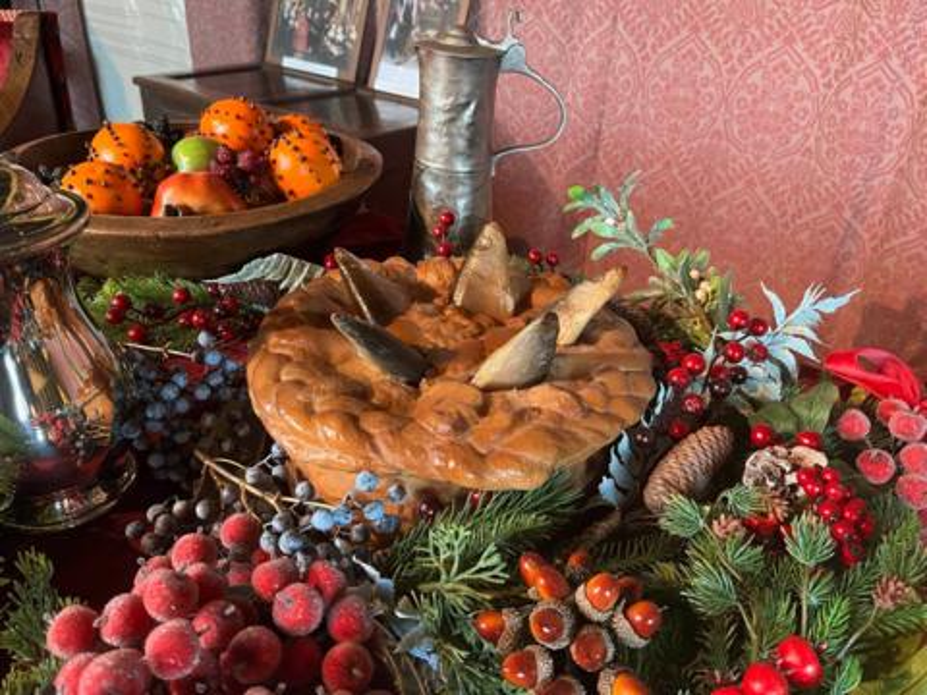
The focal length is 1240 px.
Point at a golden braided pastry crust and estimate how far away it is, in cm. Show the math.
Pixel: (445, 402)
Edge pixels: (252, 383), (649, 398)
Size in the image = √((649 − 252)² + (398 − 383)²) = 397 px
Real size ≈ 28.0 cm
Distance from the camera = focal length × real size / size in the image = 1240 × 28.0 / 397 = 87.5 cm
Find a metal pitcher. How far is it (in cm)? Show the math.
Pixel: (462, 132)
Edge pixels: (433, 251), (512, 12)
Size in the image = √((512 − 433)² + (251 − 12)²) = 252 px
Real size ≈ 22.5 cm
Distance from the camera = focal length × real size / size in the image = 1240 × 22.5 / 252 = 110.7 cm
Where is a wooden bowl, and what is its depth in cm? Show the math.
Pixel: (209, 228)
Edge pixels: (20, 163), (356, 209)
Size in the image = √((356 − 20)² + (209 − 163)²) = 339 px
Real size ≈ 29.8 cm
Distance from the camera = focal length × real size / size in the image = 1240 × 29.8 / 339 = 109.0 cm
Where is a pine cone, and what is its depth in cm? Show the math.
Pixel: (688, 466)
Edge pixels: (646, 504), (730, 431)
Size in the image = √((730 − 646)² + (504 − 431)²) = 111 px
Real size ≈ 8.2 cm
Distance from the camera = focal length × real size / size in the image = 1240 × 8.2 / 111 = 91.6 cm
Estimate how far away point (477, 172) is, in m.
1.133
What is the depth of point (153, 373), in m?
0.949
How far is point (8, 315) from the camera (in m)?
0.854
